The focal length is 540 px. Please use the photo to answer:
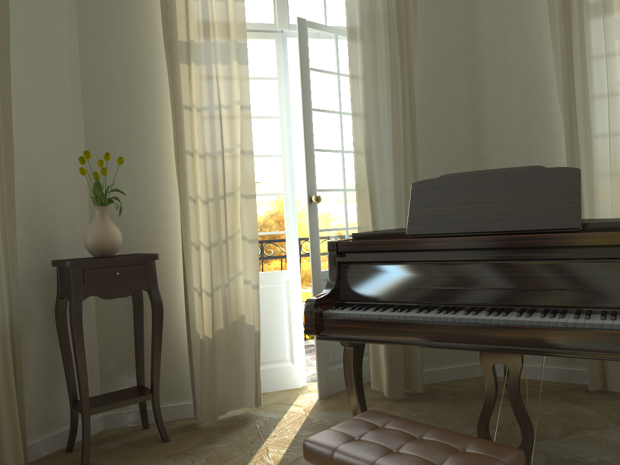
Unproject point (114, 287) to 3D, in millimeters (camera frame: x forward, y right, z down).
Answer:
(3019, -1101, 312)

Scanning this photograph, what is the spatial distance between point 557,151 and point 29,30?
353 cm

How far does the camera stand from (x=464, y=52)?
4097mm

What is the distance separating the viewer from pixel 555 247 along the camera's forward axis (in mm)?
2127

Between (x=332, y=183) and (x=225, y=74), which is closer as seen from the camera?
(x=225, y=74)

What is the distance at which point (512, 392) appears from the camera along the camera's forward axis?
2.42 m

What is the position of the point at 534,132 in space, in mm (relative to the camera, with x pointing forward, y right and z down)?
(3911, 1634, -730)

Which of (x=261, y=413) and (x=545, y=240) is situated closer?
(x=545, y=240)

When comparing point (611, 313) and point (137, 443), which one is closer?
point (611, 313)

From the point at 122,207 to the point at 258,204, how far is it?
0.99m

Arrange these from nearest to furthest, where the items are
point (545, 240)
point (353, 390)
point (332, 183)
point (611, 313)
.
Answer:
point (611, 313) < point (545, 240) < point (353, 390) < point (332, 183)

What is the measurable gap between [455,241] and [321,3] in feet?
8.66

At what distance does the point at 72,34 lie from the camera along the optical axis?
337 centimetres

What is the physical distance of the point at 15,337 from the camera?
2.82m

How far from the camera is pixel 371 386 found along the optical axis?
147 inches

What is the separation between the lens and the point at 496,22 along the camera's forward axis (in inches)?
158

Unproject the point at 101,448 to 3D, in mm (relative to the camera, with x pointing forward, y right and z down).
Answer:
(3146, -1222, 1265)

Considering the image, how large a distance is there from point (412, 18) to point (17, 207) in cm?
285

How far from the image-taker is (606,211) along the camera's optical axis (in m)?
3.56

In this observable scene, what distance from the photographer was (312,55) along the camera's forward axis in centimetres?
386

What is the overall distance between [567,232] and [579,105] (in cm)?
190

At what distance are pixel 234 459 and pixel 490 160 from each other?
2774 mm

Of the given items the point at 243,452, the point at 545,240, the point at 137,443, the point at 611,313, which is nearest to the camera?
the point at 611,313
